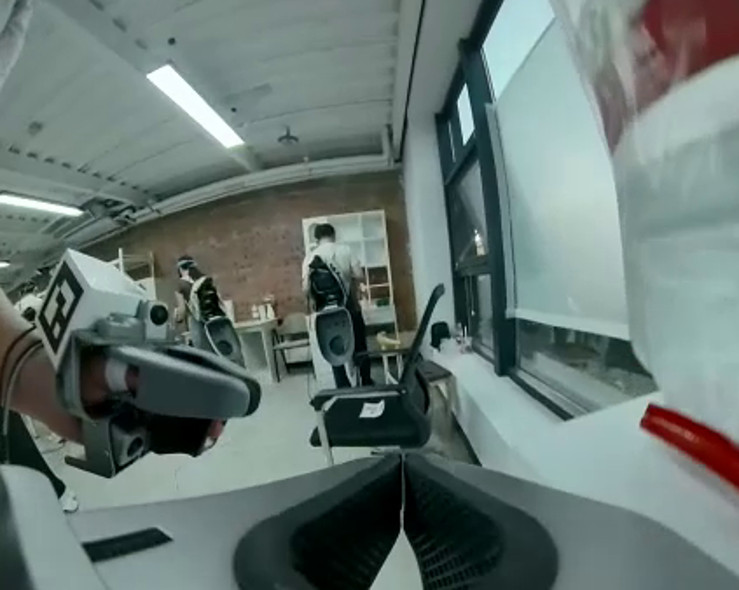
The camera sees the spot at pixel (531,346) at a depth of 1.3 metres.
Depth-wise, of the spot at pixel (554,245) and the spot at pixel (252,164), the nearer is the spot at pixel (554,245).
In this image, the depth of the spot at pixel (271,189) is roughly 3.6 metres.
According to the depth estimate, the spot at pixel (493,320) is 1.4 metres from the camera.
